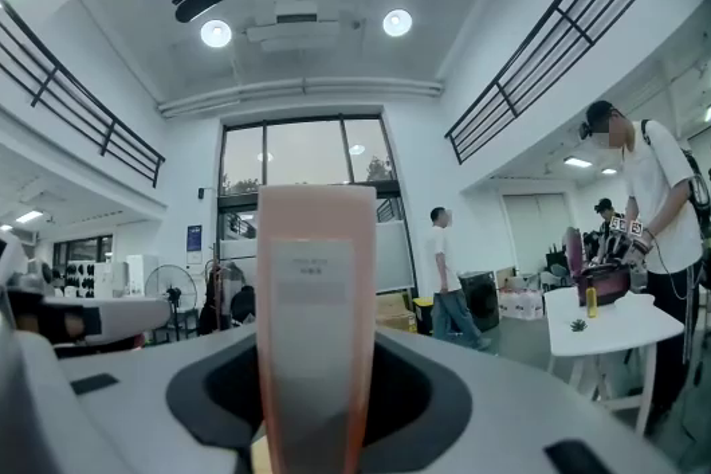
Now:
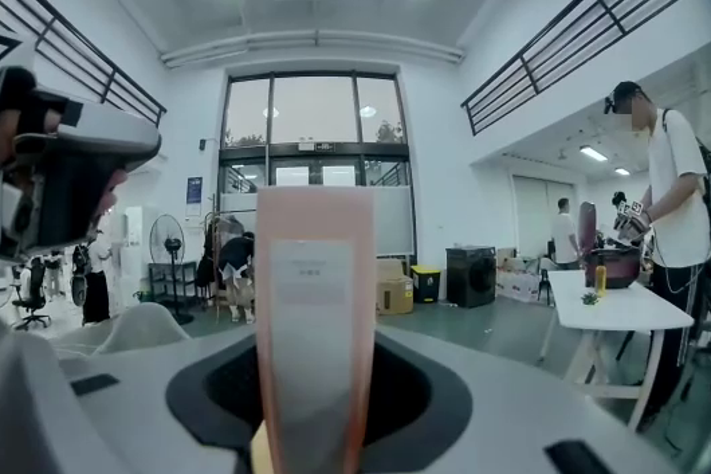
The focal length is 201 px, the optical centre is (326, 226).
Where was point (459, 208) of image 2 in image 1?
[454, 237]
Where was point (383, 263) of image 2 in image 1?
[385, 299]
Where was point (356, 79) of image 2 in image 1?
[343, 122]
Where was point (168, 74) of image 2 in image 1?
[166, 124]
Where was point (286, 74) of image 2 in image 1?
[278, 122]
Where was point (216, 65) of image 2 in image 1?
[211, 115]
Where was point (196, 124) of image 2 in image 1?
[194, 172]
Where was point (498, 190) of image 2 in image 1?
[490, 212]
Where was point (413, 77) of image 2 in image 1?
[397, 114]
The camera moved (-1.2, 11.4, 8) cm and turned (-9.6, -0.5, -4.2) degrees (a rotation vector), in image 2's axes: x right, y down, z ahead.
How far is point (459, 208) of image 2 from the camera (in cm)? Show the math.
Match in image 1: (454, 237)
Lens distortion: too large to triangulate
Depth ≈ 302.0 cm
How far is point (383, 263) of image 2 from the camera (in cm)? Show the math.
Match in image 1: (385, 299)
Lens distortion: small
With the camera's turn undone = (385, 299) rotated by (9.6, 0.5, 4.2) degrees = (380, 267)
Parallax in y = 267 - 263 = 4 px, too small to triangulate
Depth ≈ 294.6 cm
